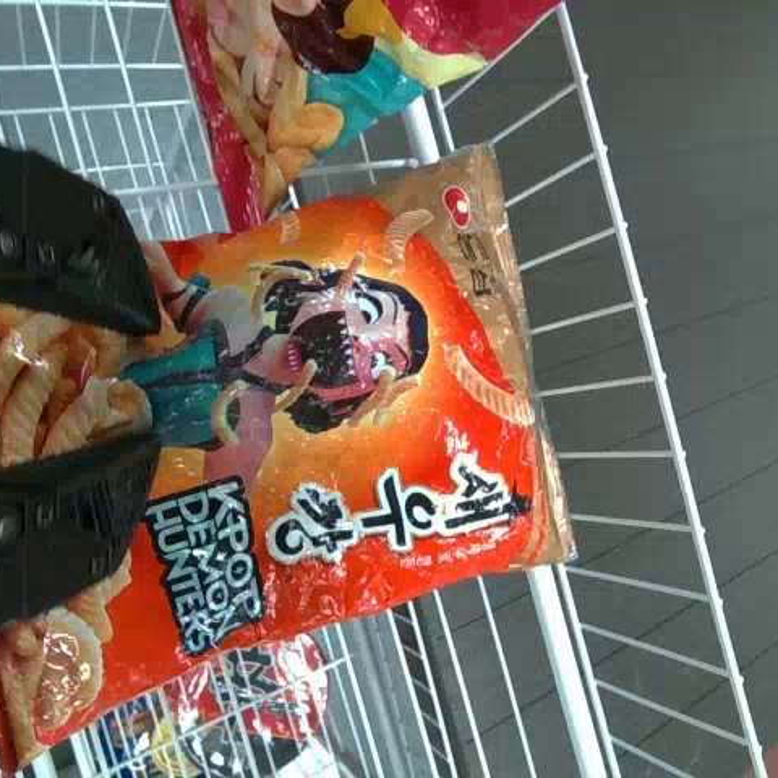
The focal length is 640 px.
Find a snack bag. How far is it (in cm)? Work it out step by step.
Position in the image: (331, 384)
Edges: (188, 240), (288, 638)
Span in pixels = √((288 - 188)² + (638 - 240)²) = 410 px
Real span ≈ 13.4 cm
Depth = focal length × real span / span in pixels = 640 × 13.4 / 410 = 20.9 cm
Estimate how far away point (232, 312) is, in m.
0.199
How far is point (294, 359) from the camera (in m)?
0.199
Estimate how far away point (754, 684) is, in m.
0.605
